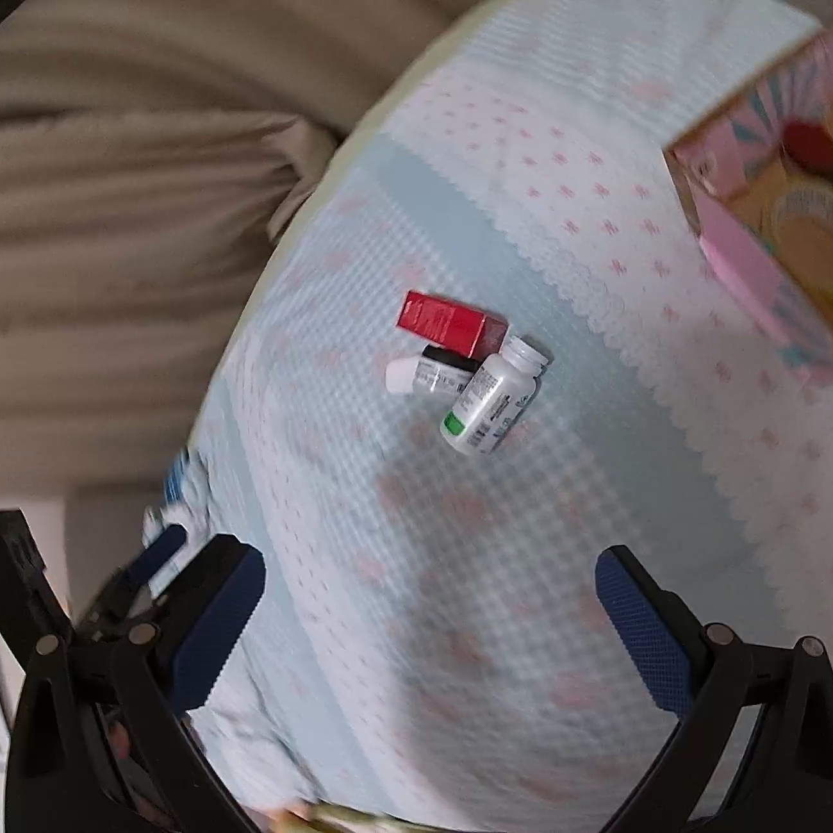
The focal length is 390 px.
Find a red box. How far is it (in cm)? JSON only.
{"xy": [459, 328], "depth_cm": 32.4}
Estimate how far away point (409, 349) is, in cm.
40.1
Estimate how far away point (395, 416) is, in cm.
41.1
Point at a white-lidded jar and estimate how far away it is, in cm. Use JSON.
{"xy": [502, 386], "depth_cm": 29.9}
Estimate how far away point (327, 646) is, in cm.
48.0
